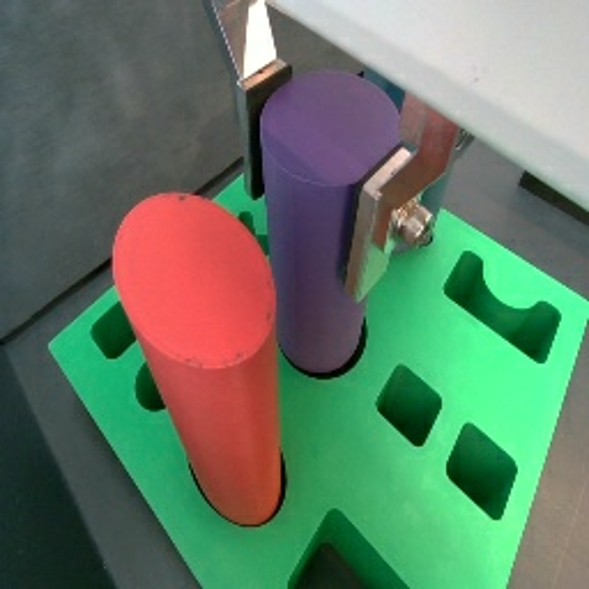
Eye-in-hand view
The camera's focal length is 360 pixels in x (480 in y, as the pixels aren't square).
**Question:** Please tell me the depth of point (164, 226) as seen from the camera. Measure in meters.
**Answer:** 0.100 m

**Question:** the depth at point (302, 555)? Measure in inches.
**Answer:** 6.0 in

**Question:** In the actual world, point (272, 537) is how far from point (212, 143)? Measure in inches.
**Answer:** 10.8 in

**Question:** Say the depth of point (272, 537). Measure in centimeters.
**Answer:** 15.5 cm

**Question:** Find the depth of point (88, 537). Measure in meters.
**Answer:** 0.198 m

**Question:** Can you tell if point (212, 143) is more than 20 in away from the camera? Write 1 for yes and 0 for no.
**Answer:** 0

